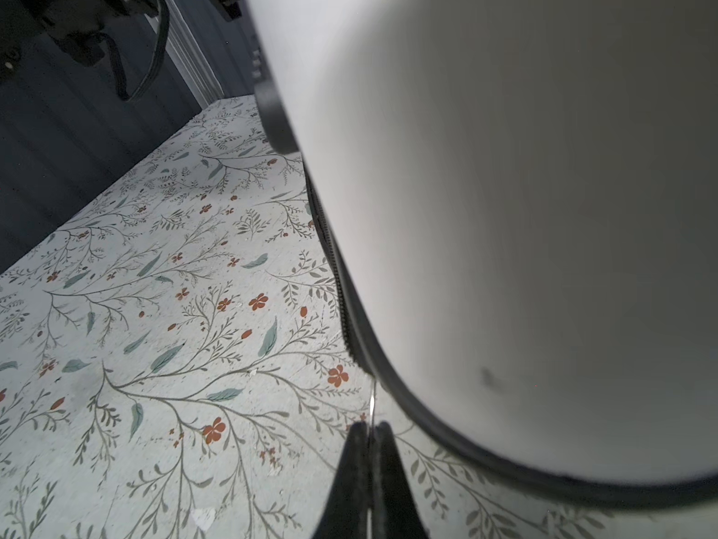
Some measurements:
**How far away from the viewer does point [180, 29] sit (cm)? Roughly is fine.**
64 cm

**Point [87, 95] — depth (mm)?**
550 mm

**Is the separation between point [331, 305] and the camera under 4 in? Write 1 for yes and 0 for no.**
0

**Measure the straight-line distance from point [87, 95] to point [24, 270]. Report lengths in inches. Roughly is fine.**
12 in

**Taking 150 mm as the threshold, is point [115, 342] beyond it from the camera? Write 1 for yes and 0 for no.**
1

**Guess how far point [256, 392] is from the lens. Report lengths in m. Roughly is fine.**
0.22 m

